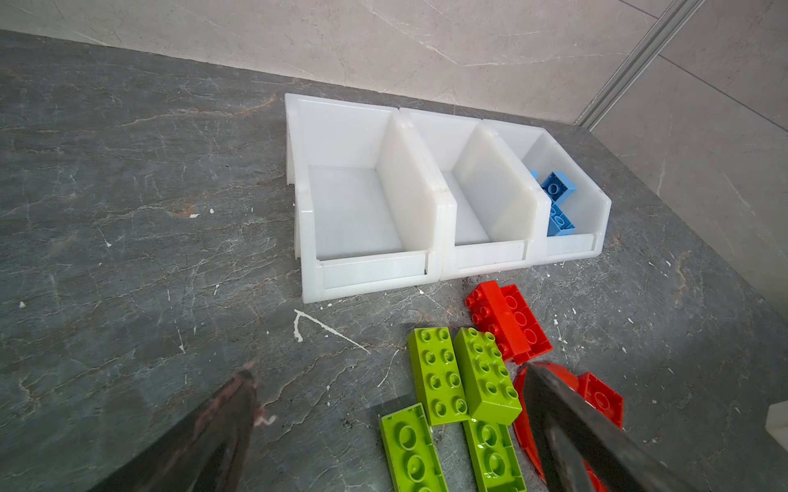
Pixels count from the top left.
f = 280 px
Q: Tell me: right or left, which way does the blue lego at (559, 226) have to move to be centred across the width of the photo?
A: left
Q: If the robot moves its gripper to the left, does the gripper head away from the small blue brick at (559, 188)?
A: yes
